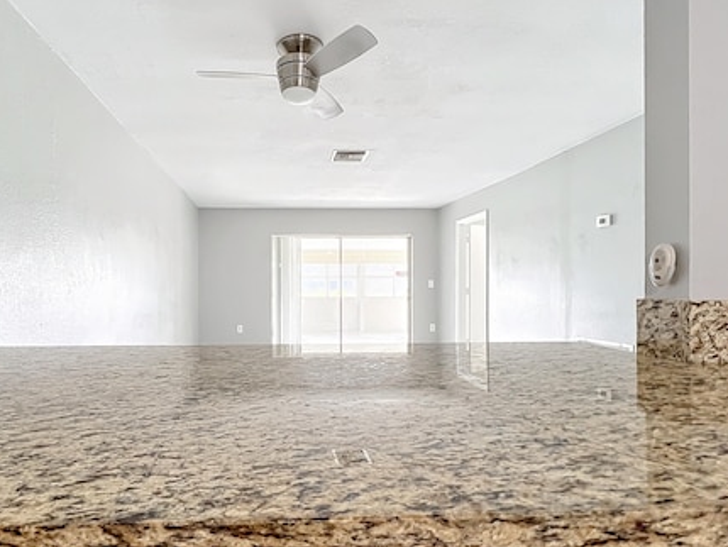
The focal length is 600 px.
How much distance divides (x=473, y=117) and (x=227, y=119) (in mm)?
1632

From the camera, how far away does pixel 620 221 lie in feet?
14.6

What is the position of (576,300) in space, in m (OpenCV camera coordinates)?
(1.67, 0.22, 5.05)

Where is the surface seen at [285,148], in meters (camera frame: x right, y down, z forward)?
(-0.64, -1.01, 4.82)

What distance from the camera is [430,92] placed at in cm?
354

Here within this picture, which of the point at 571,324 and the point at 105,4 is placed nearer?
the point at 105,4

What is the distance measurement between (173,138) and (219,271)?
431 cm

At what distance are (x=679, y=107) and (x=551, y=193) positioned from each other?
4.38 m

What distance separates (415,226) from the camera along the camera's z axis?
9006 millimetres

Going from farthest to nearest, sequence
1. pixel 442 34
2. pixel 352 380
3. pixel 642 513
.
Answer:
1. pixel 442 34
2. pixel 352 380
3. pixel 642 513

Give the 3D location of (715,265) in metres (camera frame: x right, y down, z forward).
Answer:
(0.68, -0.02, 1.28)

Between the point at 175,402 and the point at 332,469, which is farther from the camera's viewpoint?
the point at 175,402

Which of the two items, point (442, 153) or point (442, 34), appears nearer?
point (442, 34)

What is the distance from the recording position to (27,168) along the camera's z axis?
2.28 m

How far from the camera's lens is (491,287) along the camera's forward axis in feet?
22.8

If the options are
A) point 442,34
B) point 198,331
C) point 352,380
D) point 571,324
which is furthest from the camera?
point 198,331

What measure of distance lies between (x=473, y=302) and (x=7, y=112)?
22.0 ft

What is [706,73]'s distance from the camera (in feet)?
4.22

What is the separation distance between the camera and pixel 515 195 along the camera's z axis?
627cm

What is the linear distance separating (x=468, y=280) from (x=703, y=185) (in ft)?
23.4

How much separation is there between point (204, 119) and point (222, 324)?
16.3 feet

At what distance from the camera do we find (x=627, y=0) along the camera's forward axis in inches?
97.9

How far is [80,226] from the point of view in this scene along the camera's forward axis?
292 cm
